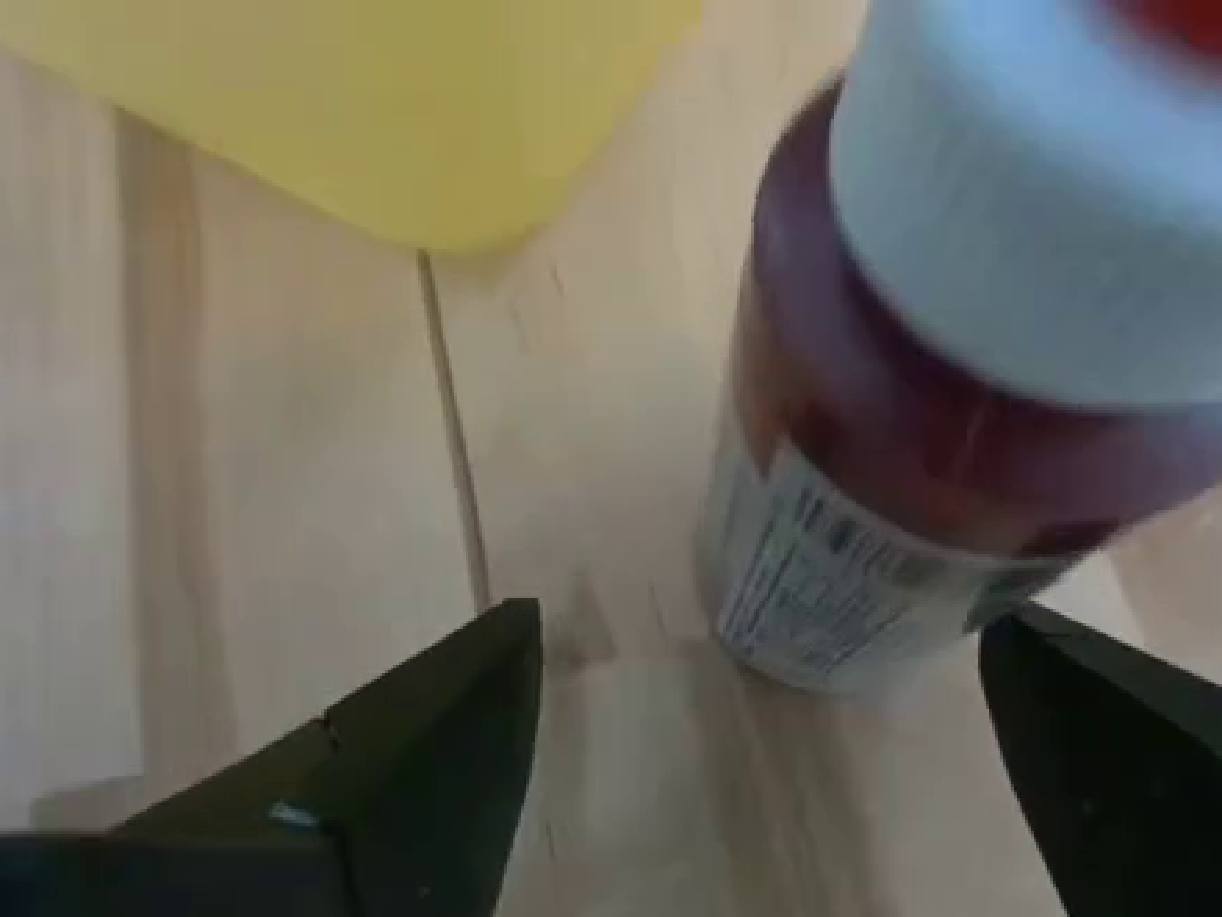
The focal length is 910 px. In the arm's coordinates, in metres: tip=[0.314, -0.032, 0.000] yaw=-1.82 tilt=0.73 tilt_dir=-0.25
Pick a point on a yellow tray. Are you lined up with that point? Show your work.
Yellow tray: pixel (419, 112)
Spot straight below the gripper: (782, 647)
Error right in the image ≈ -0.057 m
Error up in the image ≈ 0.091 m
Image right, in the arm's axes = (cos(yaw), sin(yaw)) = (cos(-1.82), sin(-1.82)) = (-0.247, -0.969)
Image up, in the arm's axes = (-sin(yaw), cos(yaw)) = (0.969, -0.247)
Move = error right × image right + error up × image up = -0.057 × (-0.247, -0.969) + 0.091 × (0.969, -0.247) = (0.102, 0.033) m
Goal = tip + move = (0.314, -0.032) + (0.102, 0.033) = (0.416, 0.001) m
Distance to move = √(0.102² + 0.033²) = 0.107 m
Lined up (within 0.02 m)? 0.107 ≥ 0.02, so no
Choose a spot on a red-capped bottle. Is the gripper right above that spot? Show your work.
Red-capped bottle: pixel (1098, 189)
Spot straight below the gripper: (782, 647)
Error right in the image ≈ 0.004 m
Error up in the image ≈ 0.000 m
Image right, in the arm's axes = (cos(yaw), sin(yaw)) = (cos(-1.82), sin(-1.82)) = (-0.247, -0.969)
Image up, in the arm's axes = (-sin(yaw), cos(yaw)) = (0.969, -0.247)
Move = error right × image right + error up × image up = 0.004 × (-0.247, -0.969) + 0.000 × (0.969, -0.247) = (-0.001, -0.004) m
Goal = tip + move = (0.314, -0.032) + (-0.001, -0.004) = (0.313, -0.036) m
Distance to move = √((-0.001)² + (-0.004)²) = 0.004 m
Lined up (within 0.02 m)? 0.004 < 0.02, so yes
